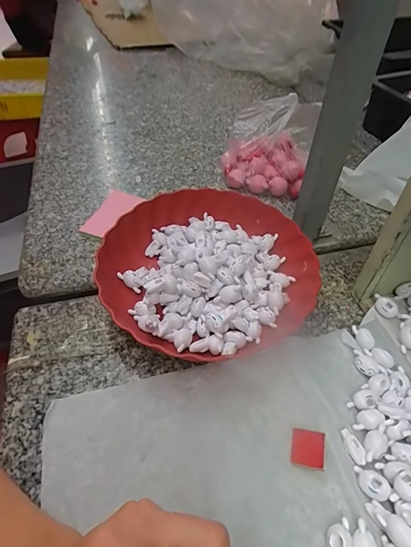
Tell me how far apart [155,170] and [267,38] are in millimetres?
622

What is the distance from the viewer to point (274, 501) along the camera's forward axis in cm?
28.1

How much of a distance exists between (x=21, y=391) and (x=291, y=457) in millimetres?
259

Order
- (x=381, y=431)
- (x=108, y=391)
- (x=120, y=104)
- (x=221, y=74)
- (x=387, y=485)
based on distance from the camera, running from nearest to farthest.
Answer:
1. (x=387, y=485)
2. (x=381, y=431)
3. (x=108, y=391)
4. (x=120, y=104)
5. (x=221, y=74)

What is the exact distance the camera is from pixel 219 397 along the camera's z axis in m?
0.340

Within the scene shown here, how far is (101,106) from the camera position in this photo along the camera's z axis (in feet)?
2.469

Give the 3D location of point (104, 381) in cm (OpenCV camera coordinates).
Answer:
(-10.1, 10.8, 34.6)

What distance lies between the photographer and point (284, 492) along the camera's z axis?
11.24 inches

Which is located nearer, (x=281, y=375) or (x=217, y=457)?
(x=217, y=457)

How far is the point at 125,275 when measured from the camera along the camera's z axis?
0.407 m

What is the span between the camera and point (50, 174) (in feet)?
1.904

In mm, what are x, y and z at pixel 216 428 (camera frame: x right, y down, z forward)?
(11, 144, 320)

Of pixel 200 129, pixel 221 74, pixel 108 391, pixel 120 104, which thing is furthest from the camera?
pixel 221 74

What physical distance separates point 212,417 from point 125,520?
0.530 ft

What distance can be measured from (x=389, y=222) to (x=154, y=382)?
281 mm

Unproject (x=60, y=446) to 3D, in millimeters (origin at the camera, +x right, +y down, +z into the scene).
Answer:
(-126, 151, 303)

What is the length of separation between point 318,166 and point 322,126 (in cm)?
4.3

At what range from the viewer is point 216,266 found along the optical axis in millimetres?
386

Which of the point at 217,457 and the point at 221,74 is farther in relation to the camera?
the point at 221,74

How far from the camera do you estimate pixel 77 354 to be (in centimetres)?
36.5

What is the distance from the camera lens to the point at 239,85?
855 mm

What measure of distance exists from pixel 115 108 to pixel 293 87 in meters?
0.444

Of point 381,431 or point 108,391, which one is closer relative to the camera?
point 381,431
